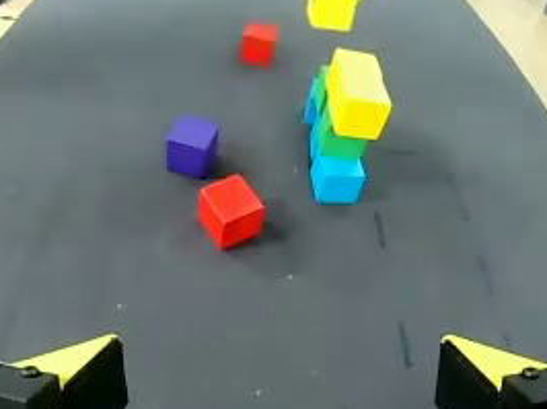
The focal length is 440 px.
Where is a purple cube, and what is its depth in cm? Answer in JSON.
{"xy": [190, 144], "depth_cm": 28.8}
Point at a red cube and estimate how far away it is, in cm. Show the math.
Pixel: (231, 210)
Endpoints: (218, 181), (244, 241)
Span in the image = sqrt((244 - 218)^2 + (241 - 181)^2) = 65 px
True span: about 4.2 cm
Depth = focal length * true span / span in the image = 440 * 4.2 / 65 = 28.4 cm
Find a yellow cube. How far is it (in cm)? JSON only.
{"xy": [354, 83], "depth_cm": 27.2}
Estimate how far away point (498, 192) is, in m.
0.37
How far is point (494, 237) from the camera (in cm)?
33.5
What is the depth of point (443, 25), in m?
0.60
